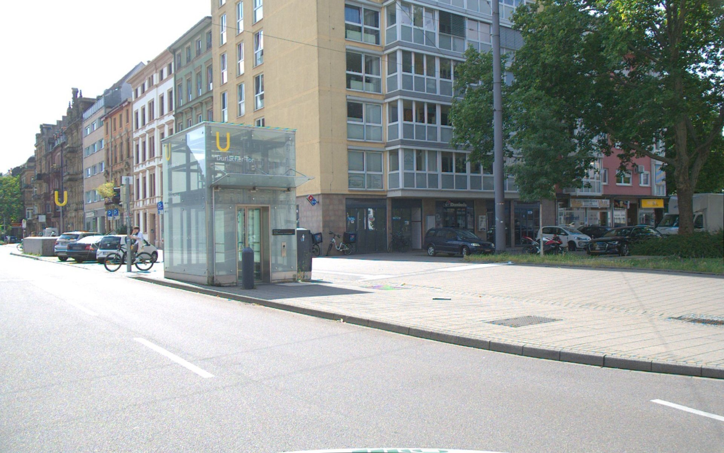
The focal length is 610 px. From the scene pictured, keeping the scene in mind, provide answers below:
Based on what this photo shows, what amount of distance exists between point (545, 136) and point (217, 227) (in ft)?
43.9

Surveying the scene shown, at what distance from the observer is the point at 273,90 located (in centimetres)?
3796

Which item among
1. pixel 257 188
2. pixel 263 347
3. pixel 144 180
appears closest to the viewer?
pixel 263 347

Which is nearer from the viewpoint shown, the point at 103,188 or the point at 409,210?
the point at 409,210

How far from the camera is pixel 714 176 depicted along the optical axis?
36.0 metres

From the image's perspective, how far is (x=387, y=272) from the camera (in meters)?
20.7

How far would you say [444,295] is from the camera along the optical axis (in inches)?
564

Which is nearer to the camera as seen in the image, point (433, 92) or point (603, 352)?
point (603, 352)

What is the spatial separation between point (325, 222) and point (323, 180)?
86.8 inches

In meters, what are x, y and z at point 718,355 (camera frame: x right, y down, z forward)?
(4.26, 1.54, 7.40)

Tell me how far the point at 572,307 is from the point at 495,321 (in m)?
2.95

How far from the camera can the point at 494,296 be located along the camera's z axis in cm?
1412

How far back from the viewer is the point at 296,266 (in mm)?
18042

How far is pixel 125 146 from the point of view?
67.6m

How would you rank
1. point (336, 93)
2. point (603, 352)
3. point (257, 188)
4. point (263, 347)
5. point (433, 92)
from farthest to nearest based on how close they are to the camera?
1. point (433, 92)
2. point (336, 93)
3. point (257, 188)
4. point (263, 347)
5. point (603, 352)

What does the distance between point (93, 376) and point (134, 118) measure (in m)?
62.8

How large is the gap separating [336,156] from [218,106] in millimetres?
15176

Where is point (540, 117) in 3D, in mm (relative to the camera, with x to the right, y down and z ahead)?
(6718, -3911, 23681)

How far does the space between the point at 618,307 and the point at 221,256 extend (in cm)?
1010

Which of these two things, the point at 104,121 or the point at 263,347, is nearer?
the point at 263,347

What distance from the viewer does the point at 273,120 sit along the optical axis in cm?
3789

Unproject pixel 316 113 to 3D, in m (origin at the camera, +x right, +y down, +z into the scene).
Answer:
(-2.81, -5.74, 33.65)

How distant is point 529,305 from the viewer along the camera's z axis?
1233 cm
